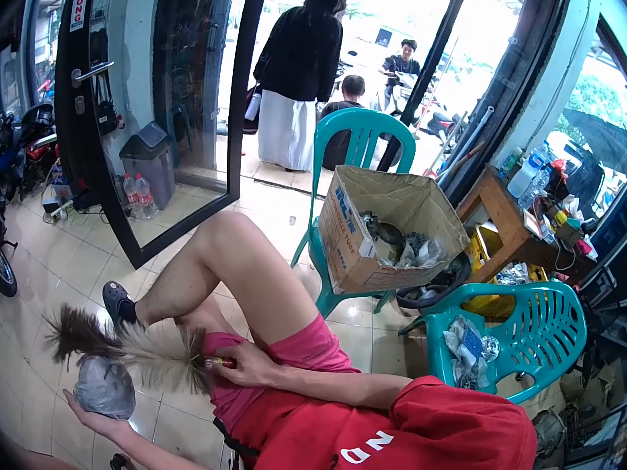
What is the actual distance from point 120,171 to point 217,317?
4.907 feet

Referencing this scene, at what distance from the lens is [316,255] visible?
91.9 centimetres

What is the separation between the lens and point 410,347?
1.185 metres

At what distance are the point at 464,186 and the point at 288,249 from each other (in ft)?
3.911

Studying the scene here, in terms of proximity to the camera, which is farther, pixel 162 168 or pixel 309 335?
pixel 162 168

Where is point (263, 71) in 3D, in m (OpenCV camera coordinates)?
(-0.394, -1.234, 1.540)

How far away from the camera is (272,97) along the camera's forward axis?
1.575 m

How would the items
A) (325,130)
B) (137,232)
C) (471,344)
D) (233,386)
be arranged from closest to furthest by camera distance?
(233,386)
(325,130)
(471,344)
(137,232)

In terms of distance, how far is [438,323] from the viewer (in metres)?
0.895

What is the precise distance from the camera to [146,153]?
1.066 meters

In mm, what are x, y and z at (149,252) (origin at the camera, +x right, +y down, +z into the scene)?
(-898, 98, 1129)

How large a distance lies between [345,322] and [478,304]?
0.919 meters

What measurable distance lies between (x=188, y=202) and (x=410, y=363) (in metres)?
1.675

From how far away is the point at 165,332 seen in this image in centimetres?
36.8

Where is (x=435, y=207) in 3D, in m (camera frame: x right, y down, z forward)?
(0.456, -0.103, 0.841)

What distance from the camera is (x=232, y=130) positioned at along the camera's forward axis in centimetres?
117.4

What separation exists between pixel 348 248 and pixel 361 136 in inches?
16.36

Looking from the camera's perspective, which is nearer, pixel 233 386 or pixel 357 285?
pixel 233 386

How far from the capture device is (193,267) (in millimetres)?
448

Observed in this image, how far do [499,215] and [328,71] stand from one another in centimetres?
149.5

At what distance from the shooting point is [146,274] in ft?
3.560

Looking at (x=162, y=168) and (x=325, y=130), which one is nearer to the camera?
(x=325, y=130)

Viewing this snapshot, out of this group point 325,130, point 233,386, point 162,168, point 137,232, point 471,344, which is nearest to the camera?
point 233,386
